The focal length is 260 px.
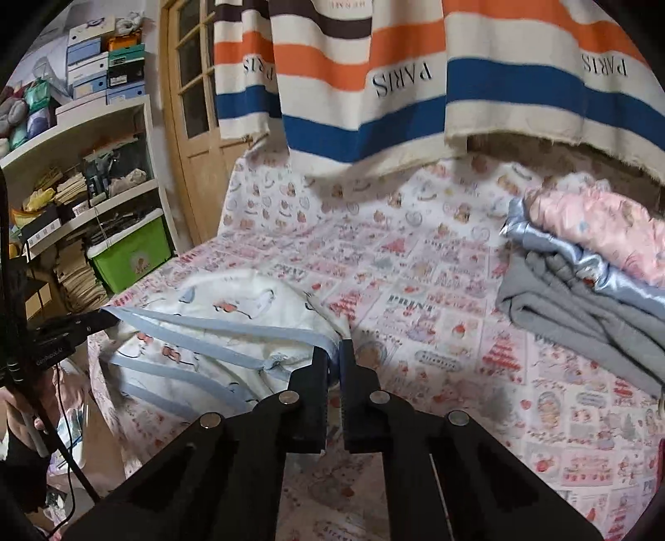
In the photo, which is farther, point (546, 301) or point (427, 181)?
point (427, 181)

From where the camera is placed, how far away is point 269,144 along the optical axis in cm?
56.7

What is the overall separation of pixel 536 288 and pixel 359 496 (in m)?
0.256

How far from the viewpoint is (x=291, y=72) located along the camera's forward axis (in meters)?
0.327

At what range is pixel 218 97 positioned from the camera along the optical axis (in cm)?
42.2

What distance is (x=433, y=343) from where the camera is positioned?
8.76 inches

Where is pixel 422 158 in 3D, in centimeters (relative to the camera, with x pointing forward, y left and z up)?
(37.3, -14.9, 20.4)

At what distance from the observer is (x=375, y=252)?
0.379 m

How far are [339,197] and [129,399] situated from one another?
1.662ft

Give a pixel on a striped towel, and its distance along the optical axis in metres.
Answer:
(407,83), 0.300 metres

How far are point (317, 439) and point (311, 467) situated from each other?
0.368 feet

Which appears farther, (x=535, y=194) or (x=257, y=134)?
(x=257, y=134)

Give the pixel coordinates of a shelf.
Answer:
(83, 137)

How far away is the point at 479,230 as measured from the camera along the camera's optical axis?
39.7 cm

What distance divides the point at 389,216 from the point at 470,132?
0.250 metres

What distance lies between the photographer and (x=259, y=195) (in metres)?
0.646

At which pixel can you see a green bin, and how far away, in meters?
[133,258], 0.953 meters

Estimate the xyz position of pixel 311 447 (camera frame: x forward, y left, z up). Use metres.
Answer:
(0.063, 0.006, -0.048)

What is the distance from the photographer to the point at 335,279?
32.7cm

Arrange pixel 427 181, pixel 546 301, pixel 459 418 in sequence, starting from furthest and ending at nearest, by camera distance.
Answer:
1. pixel 427 181
2. pixel 546 301
3. pixel 459 418
